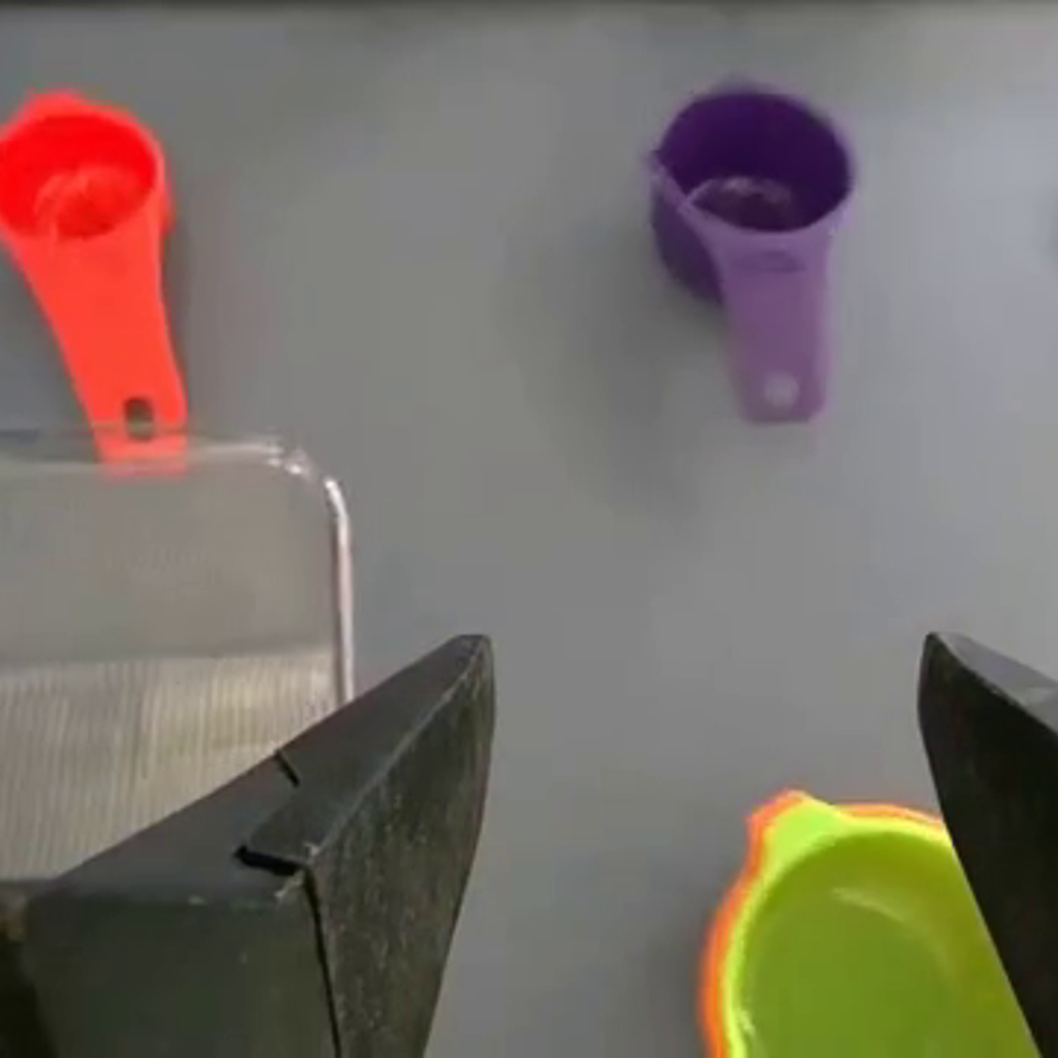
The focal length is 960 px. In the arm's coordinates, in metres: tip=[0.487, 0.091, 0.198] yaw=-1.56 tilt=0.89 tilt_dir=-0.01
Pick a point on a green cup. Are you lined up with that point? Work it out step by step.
Green cup: pixel (874, 938)
Spot straight below the gripper: (664, 930)
Error right in the image ~ 0.056 m
Error up in the image ~ -0.004 m
Image right, in the arm's axes = (cos(yaw), sin(yaw)) = (cos(-1.56), sin(-1.56)) = (0.011, -1.000)
Image up, in the arm's axes = (-sin(yaw), cos(yaw)) = (1.000, 0.011)
Move = error right * image right + error up * image up = 0.056 * (0.011, -1.000) + (-0.004) * (1.000, 0.011) = (-0.003, -0.056) m
New position = tip + move = (0.487, 0.091) + (-0.003, -0.056) = (0.484, 0.035) m
Distance to move = sqrt((-0.003)**2 + (-0.056)**2) = 0.056 m
Lined up (within 0.02 m)? 0.056 >= 0.02, so no
